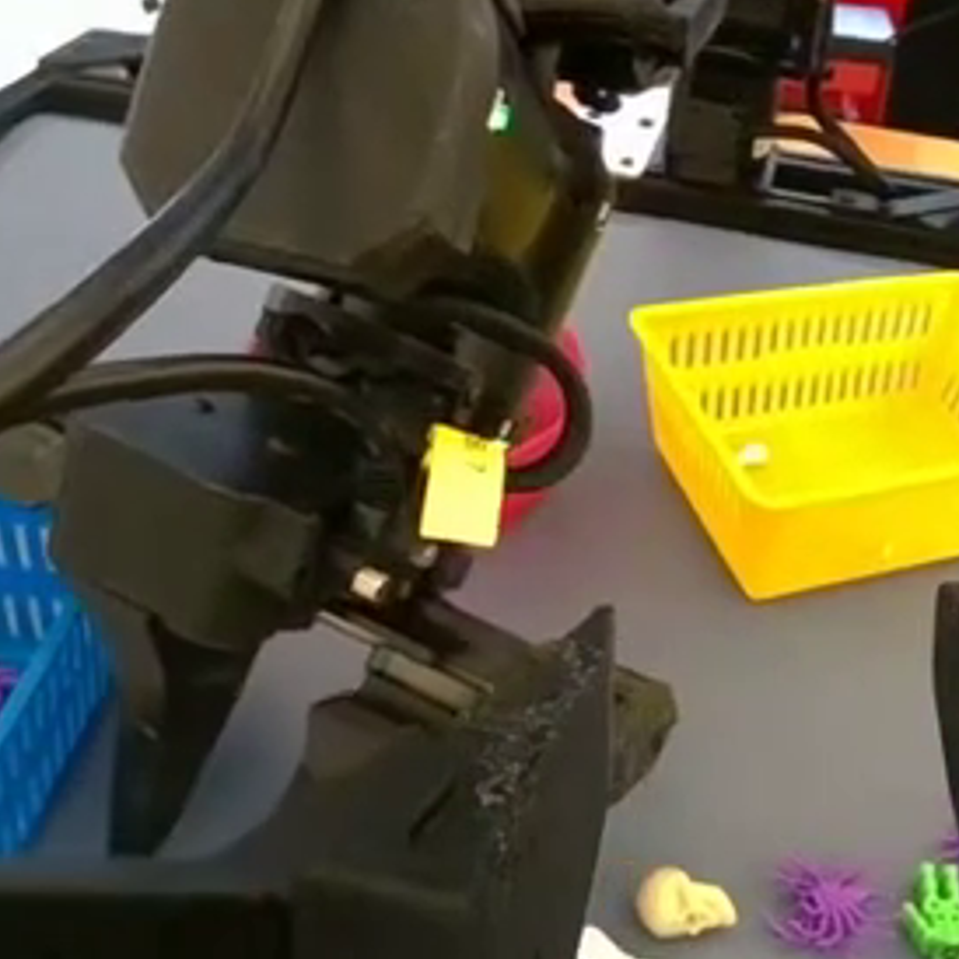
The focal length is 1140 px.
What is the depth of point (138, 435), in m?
0.203
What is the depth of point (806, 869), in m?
0.302
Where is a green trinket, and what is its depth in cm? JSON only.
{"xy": [950, 929], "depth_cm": 28.4}
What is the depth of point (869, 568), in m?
0.388
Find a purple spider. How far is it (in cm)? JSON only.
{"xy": [827, 904], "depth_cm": 28.9}
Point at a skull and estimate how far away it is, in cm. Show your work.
Location: (687, 904)
Edges: (635, 903), (733, 903)
Span in pixels = 733 - 635 = 98 px
True span: about 2.5 cm
Depth = focal length * true span / span in pixels = 1140 * 2.5 / 98 = 29.1 cm
